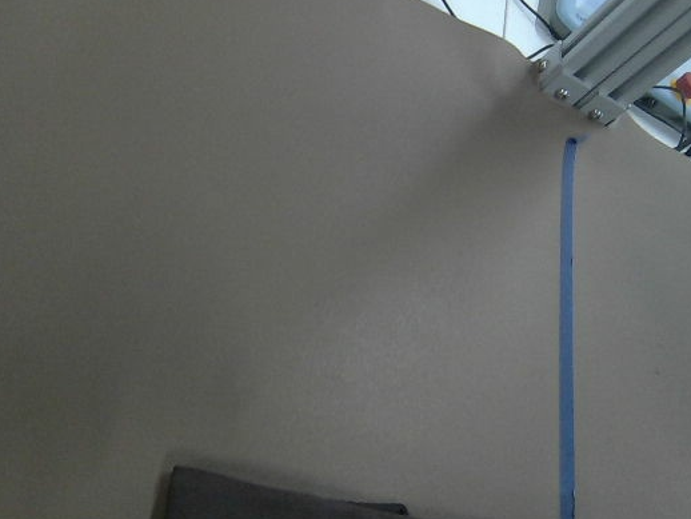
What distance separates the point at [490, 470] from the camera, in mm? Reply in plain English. From the lens, the point at [490, 470] is about 301 mm away.
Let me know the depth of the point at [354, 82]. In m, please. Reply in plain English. The distance from the camera to the point at [354, 82] is 0.377 m.
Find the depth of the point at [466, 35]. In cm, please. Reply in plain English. Relative to the camera, the point at [466, 35] sits at a depth of 44.7 cm.
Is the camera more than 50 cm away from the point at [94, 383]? No
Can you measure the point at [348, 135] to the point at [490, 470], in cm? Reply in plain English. From the point at [348, 135] to the point at [490, 470] it is 19.5 cm.
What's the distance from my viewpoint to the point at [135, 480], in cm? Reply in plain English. The point at [135, 480] sits 23.1 cm from the camera.
